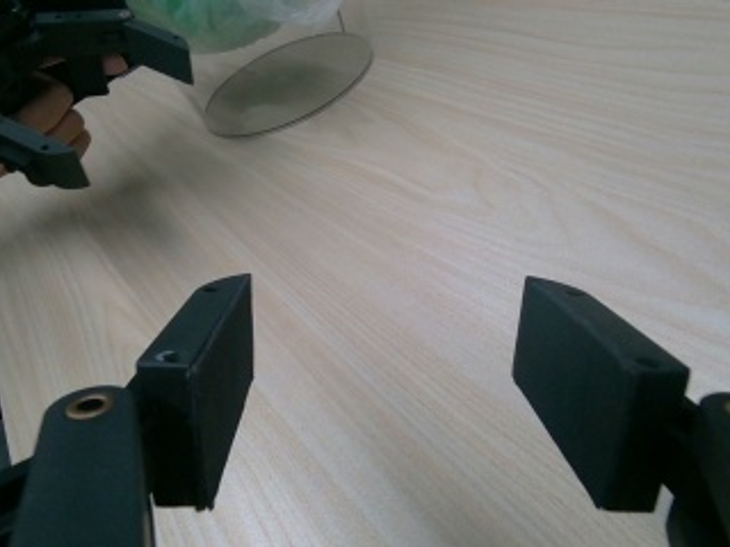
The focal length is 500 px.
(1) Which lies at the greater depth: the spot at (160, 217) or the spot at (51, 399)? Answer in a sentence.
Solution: Comparing the spot at (51, 399) and the spot at (160, 217), the more distant object is the spot at (160, 217).
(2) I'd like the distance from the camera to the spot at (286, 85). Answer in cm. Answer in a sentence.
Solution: From the viewpoint of this photo, the spot at (286, 85) is 33.3 cm away.
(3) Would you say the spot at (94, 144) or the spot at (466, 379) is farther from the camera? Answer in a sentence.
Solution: As for the spot at (94, 144) and the spot at (466, 379), the farther away is the spot at (94, 144).
